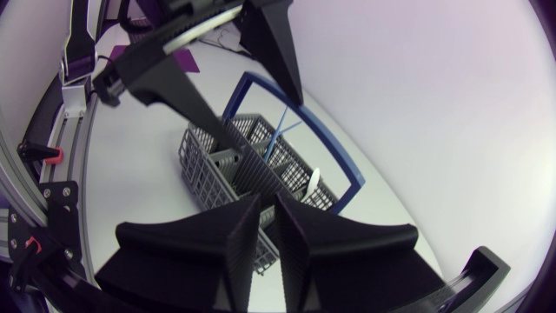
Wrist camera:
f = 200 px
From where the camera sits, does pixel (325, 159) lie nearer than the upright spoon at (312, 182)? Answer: No.
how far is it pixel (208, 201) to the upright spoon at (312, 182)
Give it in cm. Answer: 15.3 centimetres.
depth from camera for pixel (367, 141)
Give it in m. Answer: 0.756 metres.
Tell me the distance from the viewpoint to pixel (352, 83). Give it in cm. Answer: 78.0 centimetres.
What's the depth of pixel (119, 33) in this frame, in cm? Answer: 63.8 centimetres.
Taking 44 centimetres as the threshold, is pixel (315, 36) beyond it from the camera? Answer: Yes.
